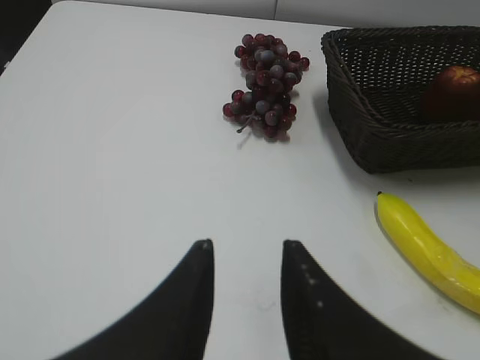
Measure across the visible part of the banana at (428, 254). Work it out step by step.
True span ≈ 3.8 cm
Opposite edges: (415, 269), (441, 240)
Span in pixels = sqrt((441 - 415)^2 + (269 - 240)^2) = 39 px
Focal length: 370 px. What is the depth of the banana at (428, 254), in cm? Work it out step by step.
Depth = focal length * true span / span in pixels = 370 * 3.8 / 39 = 36.1 cm
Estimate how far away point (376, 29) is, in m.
0.496
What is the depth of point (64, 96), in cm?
47.6
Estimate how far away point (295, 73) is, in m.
0.474
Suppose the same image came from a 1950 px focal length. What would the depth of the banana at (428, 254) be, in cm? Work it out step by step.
Depth = focal length * true span / span in pixels = 1950 * 3.8 / 39 = 190.0 cm
